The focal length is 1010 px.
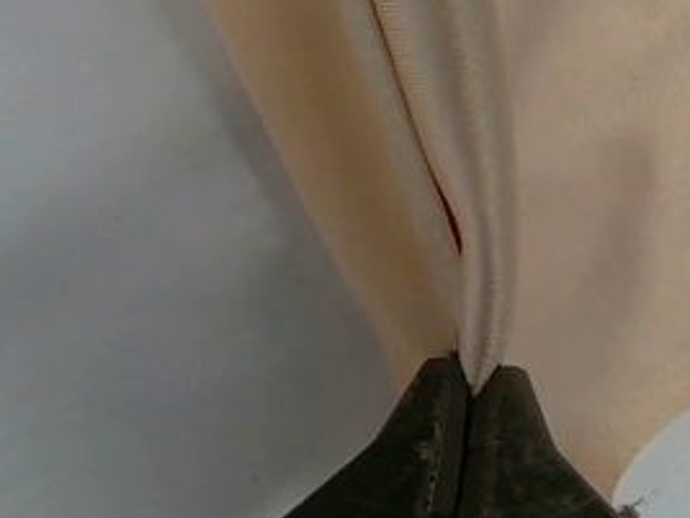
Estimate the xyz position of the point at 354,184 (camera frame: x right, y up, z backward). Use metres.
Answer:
(0.002, 0.011, -0.156)

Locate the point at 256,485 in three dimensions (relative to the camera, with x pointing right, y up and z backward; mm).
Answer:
(-13, -36, -163)

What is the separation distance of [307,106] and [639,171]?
61 mm

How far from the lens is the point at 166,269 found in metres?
0.150

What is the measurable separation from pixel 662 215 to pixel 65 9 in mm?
102

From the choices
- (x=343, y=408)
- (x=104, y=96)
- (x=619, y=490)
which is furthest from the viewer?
(x=619, y=490)

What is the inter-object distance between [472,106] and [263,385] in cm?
5.4

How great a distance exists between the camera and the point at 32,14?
0.452 feet

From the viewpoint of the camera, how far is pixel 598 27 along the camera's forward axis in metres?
0.164

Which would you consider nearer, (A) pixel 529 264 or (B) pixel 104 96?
(B) pixel 104 96

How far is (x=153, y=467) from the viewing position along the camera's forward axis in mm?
157

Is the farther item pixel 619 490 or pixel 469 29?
pixel 619 490

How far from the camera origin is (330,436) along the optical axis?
0.164m

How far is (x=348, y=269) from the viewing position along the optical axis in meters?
0.159

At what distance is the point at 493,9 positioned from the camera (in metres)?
0.156

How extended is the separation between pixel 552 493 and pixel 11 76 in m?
0.090

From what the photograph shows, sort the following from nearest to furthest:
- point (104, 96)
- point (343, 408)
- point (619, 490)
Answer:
1. point (104, 96)
2. point (343, 408)
3. point (619, 490)

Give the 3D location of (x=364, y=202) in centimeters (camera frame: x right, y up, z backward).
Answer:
(0.3, 0.9, -15.7)

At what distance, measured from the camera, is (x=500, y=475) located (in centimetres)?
9.7

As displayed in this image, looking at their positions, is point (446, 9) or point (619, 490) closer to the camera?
point (446, 9)

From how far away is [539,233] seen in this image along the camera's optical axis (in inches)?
6.62
